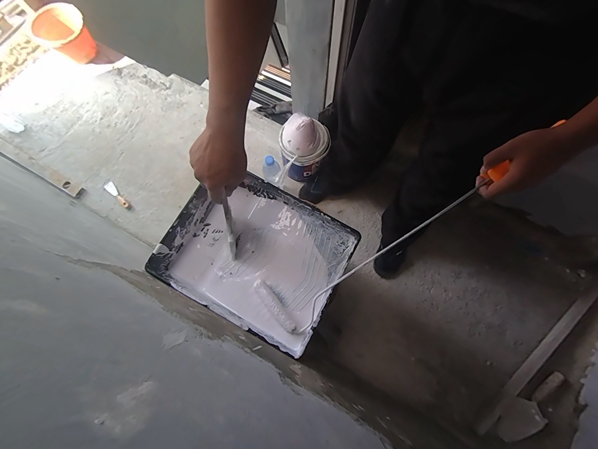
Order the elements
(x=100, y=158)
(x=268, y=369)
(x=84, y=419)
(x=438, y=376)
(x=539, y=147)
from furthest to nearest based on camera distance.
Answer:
(x=100, y=158) → (x=438, y=376) → (x=539, y=147) → (x=268, y=369) → (x=84, y=419)

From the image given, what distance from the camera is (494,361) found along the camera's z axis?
36.64 inches

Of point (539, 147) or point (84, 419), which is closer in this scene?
point (84, 419)

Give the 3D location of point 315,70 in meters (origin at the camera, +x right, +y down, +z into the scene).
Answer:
(0.055, -0.522, 0.902)

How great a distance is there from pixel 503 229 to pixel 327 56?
3.053 ft

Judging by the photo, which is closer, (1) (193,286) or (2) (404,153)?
(1) (193,286)

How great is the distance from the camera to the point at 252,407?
213mm

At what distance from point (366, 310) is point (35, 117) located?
186.6cm

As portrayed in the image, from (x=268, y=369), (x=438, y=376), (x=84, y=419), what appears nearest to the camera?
(x=84, y=419)

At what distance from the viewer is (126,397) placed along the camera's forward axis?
0.146 meters

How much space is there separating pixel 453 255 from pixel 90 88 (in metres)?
1.922

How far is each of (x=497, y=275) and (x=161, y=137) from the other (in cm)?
157.6

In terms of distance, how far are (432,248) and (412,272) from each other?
12.5 centimetres

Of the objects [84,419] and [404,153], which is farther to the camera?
[404,153]

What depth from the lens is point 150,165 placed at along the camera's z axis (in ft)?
4.083

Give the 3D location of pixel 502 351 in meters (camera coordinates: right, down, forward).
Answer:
(0.722, 0.450, 0.939)

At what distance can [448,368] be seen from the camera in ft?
2.996

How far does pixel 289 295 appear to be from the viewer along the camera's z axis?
0.558m

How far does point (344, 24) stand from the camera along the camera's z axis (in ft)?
2.351

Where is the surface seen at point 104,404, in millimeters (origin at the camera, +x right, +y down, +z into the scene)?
(-96, 89, 131)

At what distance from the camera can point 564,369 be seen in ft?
2.973

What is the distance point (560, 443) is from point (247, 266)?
1118 mm

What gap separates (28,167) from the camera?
1.225 metres
